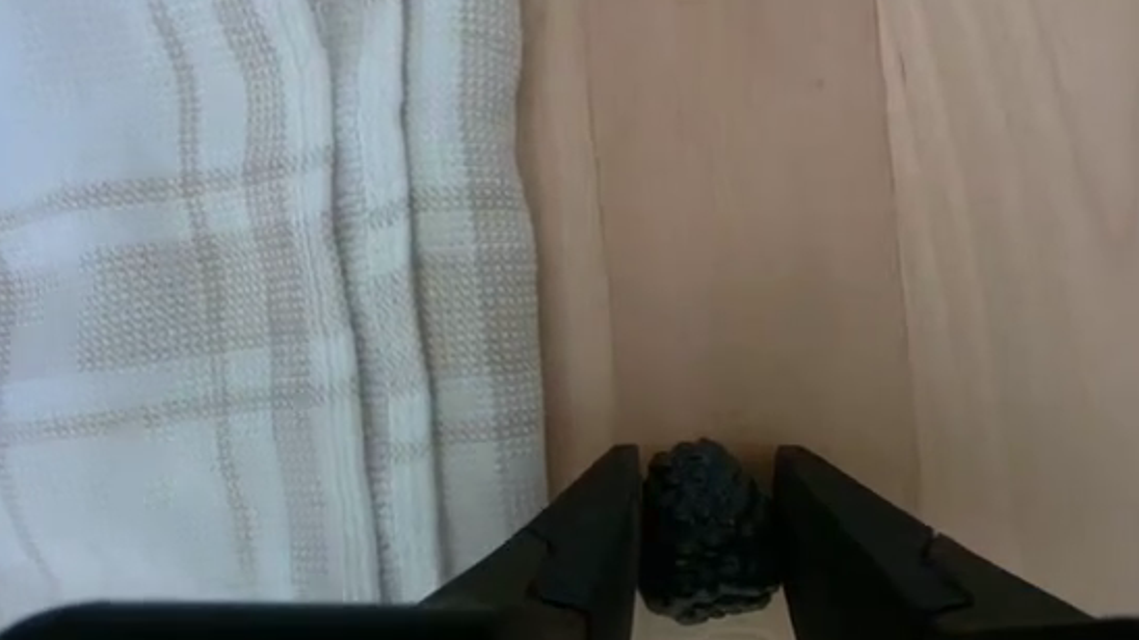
Could you tell me whether the dark bumpy berry would fit into a gap 0.03m wide? (Y/N)
Y

Please tell me the depth of the dark bumpy berry as seen from the camera. Answer in m.
0.09

